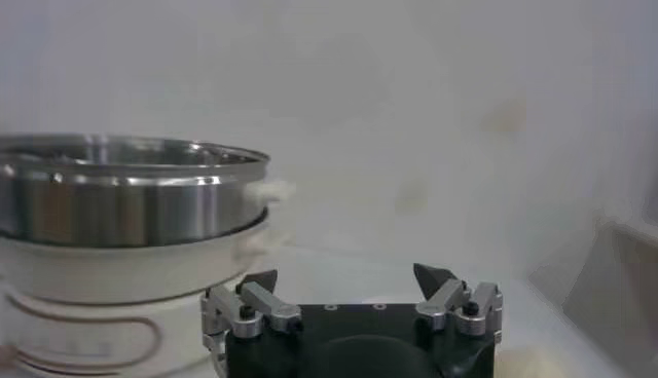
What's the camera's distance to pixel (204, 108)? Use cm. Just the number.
69.5

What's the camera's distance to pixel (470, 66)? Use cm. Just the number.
61.2

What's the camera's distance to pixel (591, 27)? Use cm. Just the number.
57.2

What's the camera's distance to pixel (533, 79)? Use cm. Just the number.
59.9

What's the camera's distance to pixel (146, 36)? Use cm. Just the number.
66.4

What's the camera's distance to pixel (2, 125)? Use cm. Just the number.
72.4

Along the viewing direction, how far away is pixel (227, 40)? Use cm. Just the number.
66.6

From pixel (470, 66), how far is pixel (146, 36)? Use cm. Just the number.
62.6

